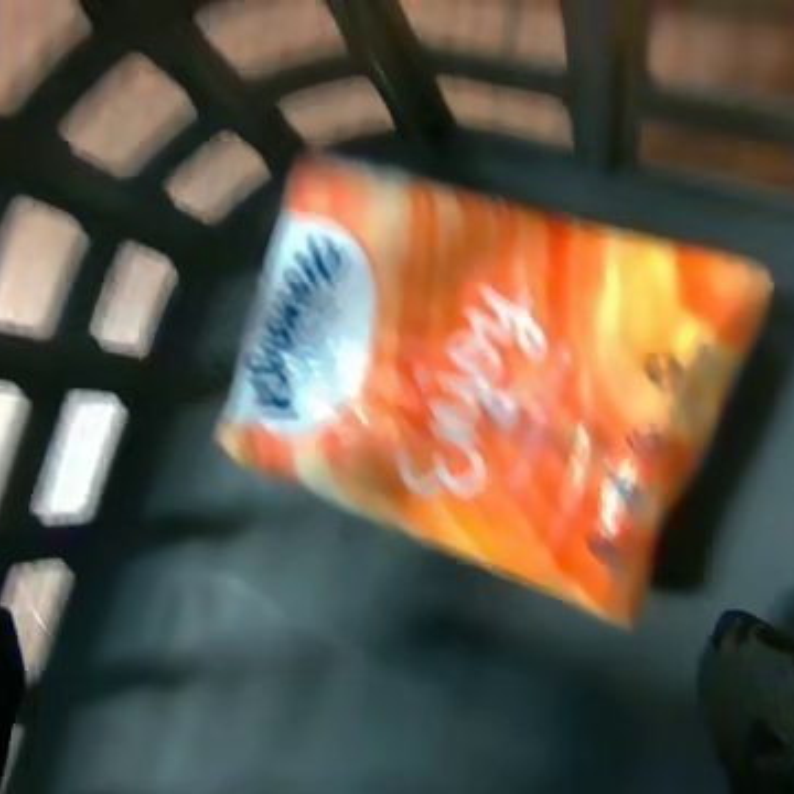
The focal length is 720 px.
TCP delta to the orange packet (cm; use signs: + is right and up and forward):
[+2.1, +3.3, +2.6]
